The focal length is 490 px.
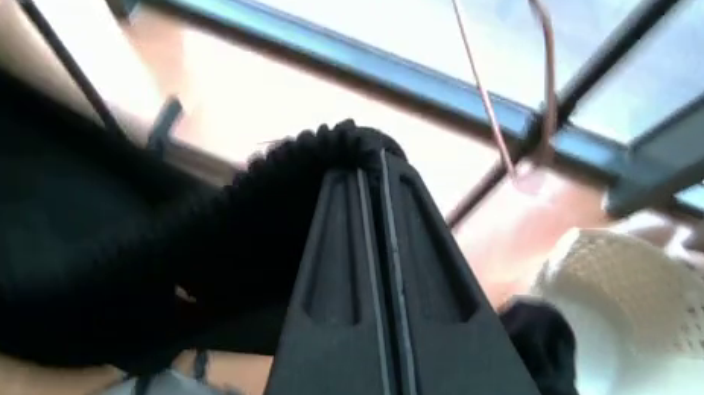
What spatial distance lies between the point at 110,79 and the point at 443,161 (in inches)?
36.83

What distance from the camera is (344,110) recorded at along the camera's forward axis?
4.509 ft

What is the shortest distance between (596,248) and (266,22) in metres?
1.039

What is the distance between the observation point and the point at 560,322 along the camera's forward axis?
0.891 meters

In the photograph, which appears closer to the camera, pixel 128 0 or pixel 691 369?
pixel 691 369

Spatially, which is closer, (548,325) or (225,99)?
(548,325)

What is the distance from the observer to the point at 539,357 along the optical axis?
85.2 centimetres

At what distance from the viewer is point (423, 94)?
1.376 m

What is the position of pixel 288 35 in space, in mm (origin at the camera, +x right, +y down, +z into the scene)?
(-183, -464, 1401)

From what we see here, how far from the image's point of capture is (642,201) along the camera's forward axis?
1.200 m

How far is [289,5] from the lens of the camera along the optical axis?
141.5 cm

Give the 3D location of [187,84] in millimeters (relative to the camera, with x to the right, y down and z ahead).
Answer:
(-452, -312, 1336)

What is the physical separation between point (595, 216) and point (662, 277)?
1.139ft

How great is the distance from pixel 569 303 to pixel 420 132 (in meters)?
0.569

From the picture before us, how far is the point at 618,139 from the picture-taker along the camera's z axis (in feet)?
4.411

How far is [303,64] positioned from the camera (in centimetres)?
140.0

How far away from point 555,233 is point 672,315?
0.353 m

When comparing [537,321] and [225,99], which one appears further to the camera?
[225,99]

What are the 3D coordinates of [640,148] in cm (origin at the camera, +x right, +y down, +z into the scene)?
(74.5, -12.8, 129.1)

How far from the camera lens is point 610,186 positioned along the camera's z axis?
1.342m

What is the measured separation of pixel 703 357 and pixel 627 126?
610mm
